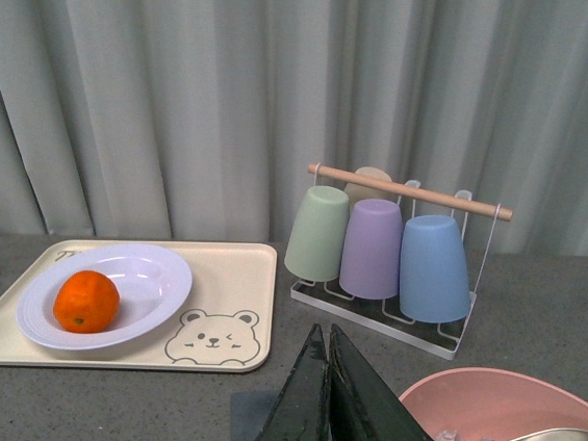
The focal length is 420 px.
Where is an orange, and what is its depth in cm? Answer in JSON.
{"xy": [86, 303], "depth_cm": 48.9}
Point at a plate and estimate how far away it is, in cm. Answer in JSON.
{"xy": [151, 277], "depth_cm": 63.3}
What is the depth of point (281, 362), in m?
0.494
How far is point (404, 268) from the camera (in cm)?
47.4
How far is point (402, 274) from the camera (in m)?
0.478
